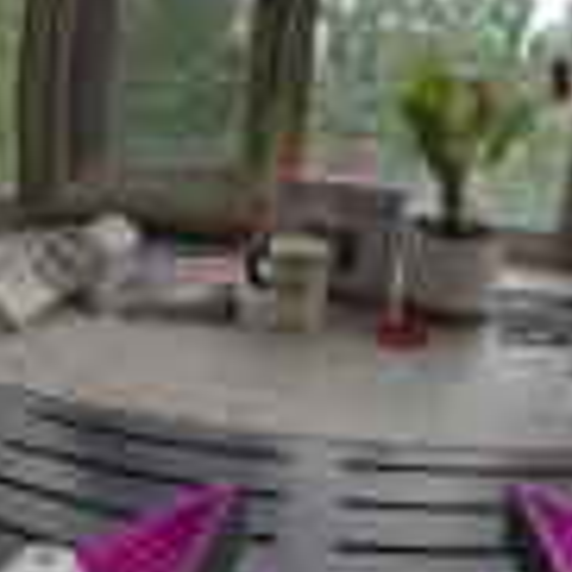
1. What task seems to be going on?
Unclear; perhaps approaching items on the windowsill.
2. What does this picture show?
A blurry view of a speckled windowsill holding a potted plant, a mug, boxes and a white power strip with its cord, with magenta gripper fingers at the bottom edge and trees outside the window.
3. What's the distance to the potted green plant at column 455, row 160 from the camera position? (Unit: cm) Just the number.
84.8
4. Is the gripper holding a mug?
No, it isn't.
